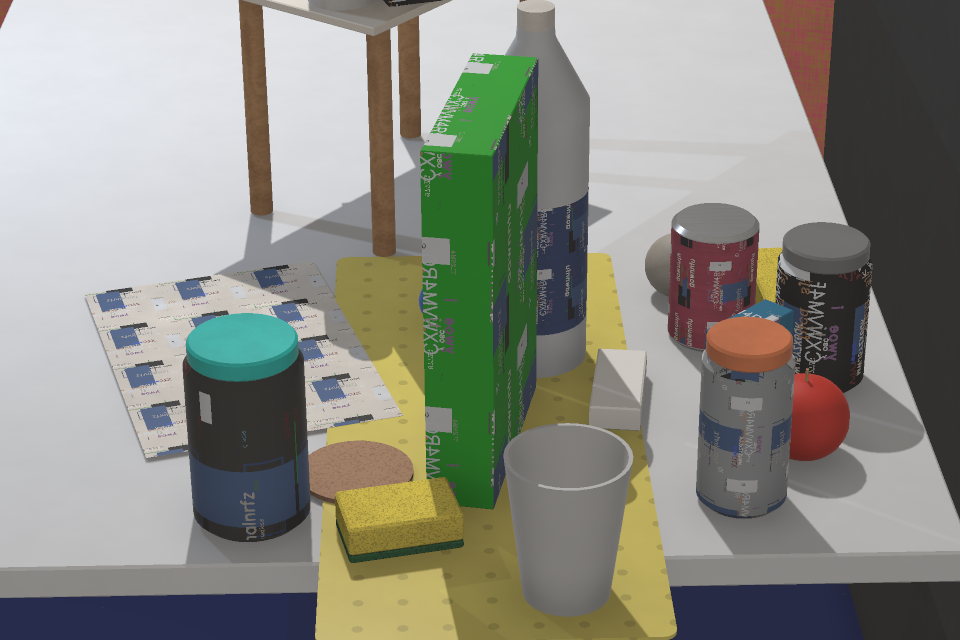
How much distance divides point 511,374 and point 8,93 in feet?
3.076

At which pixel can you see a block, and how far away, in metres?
(618, 389), 1.870 metres

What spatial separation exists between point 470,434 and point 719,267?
320 millimetres

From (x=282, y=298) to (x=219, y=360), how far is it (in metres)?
0.412

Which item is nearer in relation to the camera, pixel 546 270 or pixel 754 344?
pixel 754 344

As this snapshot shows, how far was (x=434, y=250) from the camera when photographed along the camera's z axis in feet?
5.436

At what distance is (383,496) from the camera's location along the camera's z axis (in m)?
1.713

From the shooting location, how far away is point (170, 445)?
1.836m

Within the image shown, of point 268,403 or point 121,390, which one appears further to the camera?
point 121,390

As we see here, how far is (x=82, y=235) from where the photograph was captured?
2.184 meters

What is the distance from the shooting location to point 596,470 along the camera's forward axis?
1644 mm

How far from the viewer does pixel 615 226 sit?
219.5cm

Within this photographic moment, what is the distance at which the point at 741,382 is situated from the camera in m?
1.682

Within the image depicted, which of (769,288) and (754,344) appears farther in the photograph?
(769,288)

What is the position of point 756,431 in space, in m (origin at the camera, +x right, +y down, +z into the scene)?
(0.203, 0.082, 1.701)

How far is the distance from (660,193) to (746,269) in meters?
0.331

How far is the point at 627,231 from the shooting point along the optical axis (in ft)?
7.168

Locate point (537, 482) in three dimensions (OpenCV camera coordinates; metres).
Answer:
(0.041, 0.116, 1.648)
